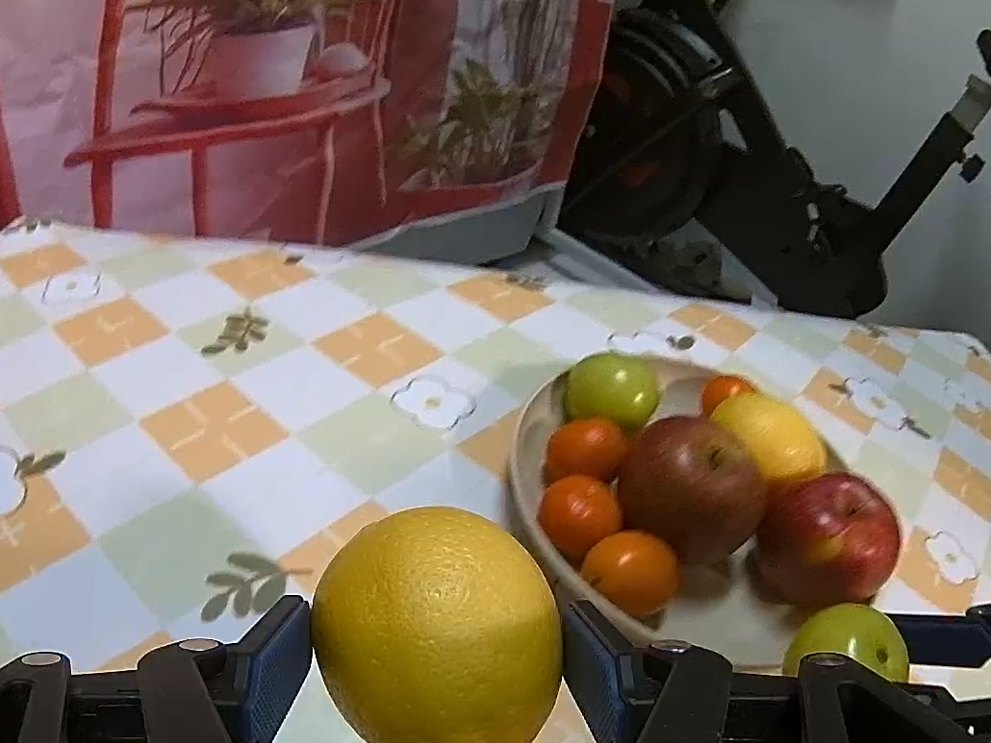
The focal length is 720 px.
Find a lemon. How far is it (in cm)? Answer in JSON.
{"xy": [438, 650], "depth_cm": 13.0}
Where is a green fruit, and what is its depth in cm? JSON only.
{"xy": [860, 632], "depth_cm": 20.6}
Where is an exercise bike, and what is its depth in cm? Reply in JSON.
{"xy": [657, 163], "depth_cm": 129.8}
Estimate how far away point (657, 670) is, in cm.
10.8
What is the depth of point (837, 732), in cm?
7.2
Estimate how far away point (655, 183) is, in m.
1.32
